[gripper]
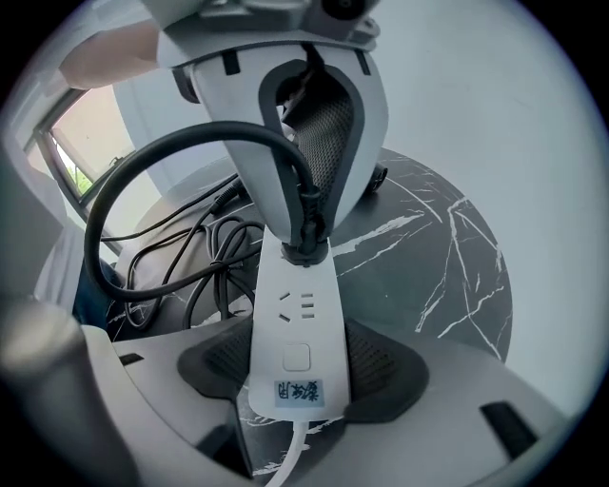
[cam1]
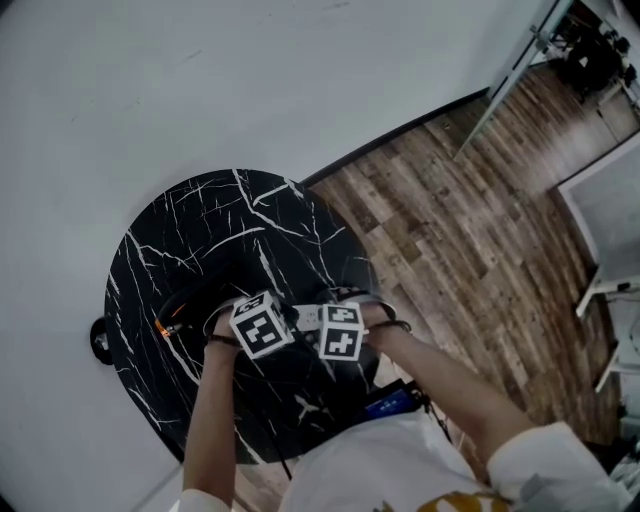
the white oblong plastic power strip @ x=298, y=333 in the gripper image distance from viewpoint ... 7.8 centimetres
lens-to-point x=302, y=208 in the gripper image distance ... 6.9 centimetres
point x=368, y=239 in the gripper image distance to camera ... 15.1 centimetres
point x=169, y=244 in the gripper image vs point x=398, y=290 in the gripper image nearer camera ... point x=398, y=290 in the gripper image
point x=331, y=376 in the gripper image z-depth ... 6.1 centimetres
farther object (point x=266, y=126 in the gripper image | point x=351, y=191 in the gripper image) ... point x=351, y=191 in the gripper image
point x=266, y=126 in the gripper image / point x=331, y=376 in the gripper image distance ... 11.9 centimetres
